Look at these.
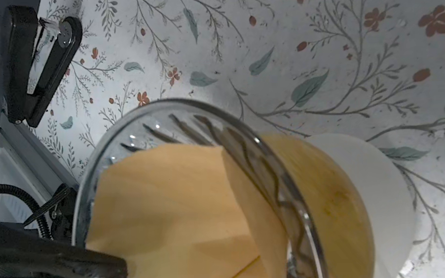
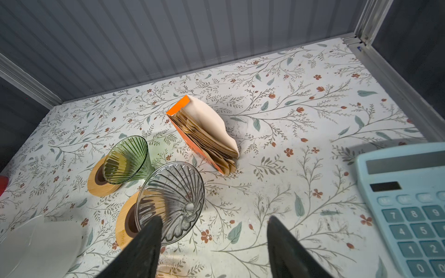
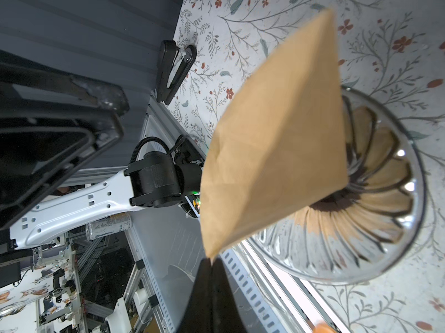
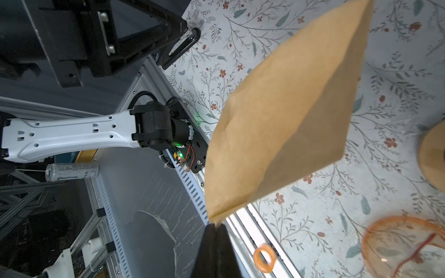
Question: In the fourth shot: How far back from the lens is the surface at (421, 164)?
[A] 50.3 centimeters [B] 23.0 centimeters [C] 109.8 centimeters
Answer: B

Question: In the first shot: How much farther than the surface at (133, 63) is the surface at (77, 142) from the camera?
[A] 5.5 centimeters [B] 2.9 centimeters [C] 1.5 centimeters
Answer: A

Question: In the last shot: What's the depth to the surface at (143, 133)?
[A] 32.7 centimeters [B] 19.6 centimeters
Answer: A

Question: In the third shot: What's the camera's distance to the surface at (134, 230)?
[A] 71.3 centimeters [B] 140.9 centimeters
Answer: A

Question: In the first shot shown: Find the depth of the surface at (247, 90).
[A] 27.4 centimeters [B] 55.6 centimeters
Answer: A

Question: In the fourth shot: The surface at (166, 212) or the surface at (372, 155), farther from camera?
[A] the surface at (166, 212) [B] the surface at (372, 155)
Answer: A

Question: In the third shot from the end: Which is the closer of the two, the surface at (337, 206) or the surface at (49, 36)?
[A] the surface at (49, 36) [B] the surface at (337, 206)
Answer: B

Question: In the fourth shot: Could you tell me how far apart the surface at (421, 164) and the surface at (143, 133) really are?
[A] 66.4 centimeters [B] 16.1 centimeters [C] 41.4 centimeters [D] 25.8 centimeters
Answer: C

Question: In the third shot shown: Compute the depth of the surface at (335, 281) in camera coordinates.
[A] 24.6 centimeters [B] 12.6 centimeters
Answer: A

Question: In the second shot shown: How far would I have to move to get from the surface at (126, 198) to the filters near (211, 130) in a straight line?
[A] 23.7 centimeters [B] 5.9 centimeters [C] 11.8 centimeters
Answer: A

